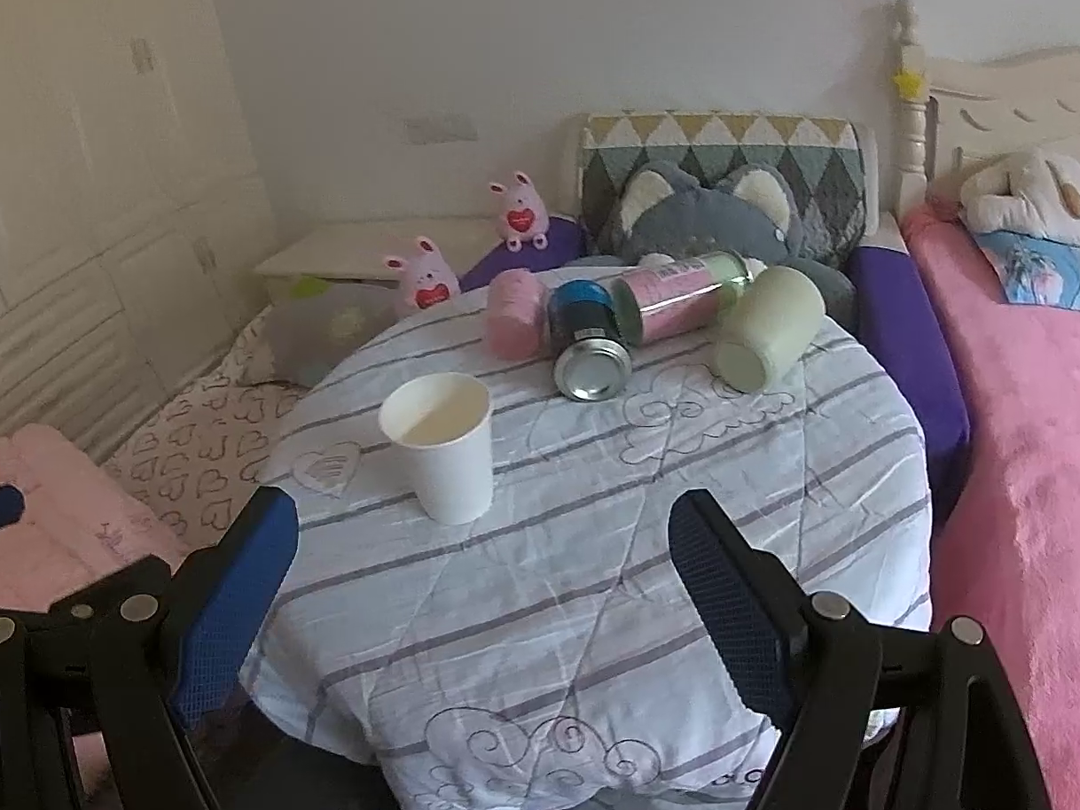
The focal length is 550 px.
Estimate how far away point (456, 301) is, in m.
0.670
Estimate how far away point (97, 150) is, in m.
1.460
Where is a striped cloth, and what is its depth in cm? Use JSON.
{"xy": [522, 662], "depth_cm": 26.7}
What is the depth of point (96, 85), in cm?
138.9
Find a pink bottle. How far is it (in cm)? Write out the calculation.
Location: (517, 294)
Opposite edges: (512, 360), (519, 268)
Size in pixels = √((519 − 512)² + (360 − 268)²) = 92 px
True size ≈ 9.2 cm
Depth = focal length × true size / size in pixels = 550 × 9.2 / 92 = 55.0 cm
